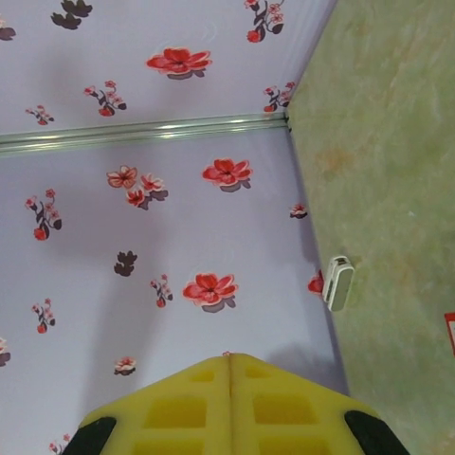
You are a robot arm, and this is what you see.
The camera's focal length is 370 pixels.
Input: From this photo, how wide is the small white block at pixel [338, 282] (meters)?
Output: 0.045 m
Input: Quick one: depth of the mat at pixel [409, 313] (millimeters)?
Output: 471 mm
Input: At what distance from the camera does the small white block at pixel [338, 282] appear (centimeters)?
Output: 61.4 cm
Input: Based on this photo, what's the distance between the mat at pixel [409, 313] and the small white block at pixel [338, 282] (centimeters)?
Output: 15.2 cm
